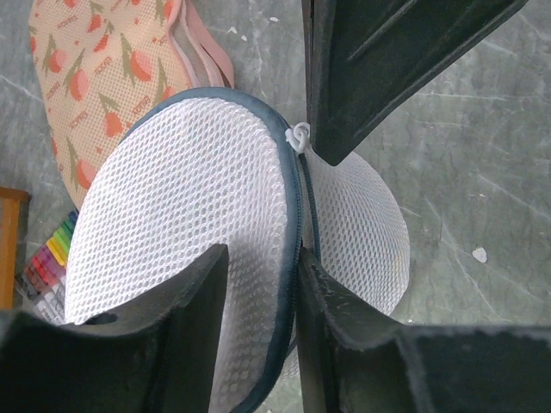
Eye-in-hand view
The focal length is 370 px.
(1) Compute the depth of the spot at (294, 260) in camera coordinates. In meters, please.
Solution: Maybe 0.131 m.
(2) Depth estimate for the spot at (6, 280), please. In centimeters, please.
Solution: 36.4 cm from the camera.
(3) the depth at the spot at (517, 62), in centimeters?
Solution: 27.4 cm, roughly.
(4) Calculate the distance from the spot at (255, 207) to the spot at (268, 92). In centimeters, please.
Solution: Just about 21.2 cm.
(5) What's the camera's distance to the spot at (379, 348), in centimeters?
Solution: Estimated at 3.7 cm.
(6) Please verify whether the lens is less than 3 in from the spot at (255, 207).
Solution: No
